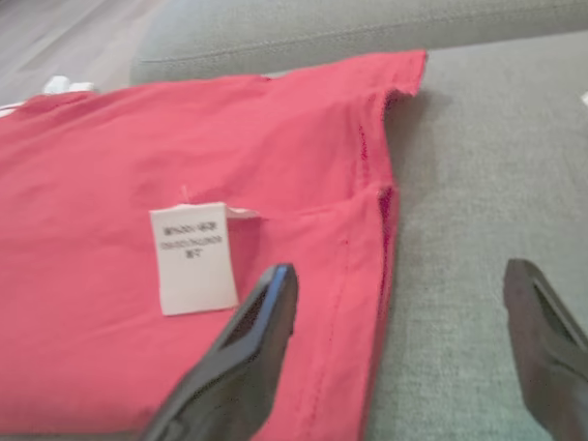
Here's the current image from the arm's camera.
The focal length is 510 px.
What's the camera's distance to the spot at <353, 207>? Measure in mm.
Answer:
Roughly 180 mm from the viewpoint.
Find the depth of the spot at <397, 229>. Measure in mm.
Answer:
It's about 183 mm away.
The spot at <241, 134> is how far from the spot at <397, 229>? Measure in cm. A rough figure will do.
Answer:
About 10 cm.
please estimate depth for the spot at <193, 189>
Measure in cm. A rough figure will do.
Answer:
The camera is 23 cm from the spot at <193, 189>.
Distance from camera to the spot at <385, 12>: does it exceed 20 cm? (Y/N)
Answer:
Y
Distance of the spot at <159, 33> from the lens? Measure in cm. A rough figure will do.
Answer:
The spot at <159, 33> sits about 57 cm away.
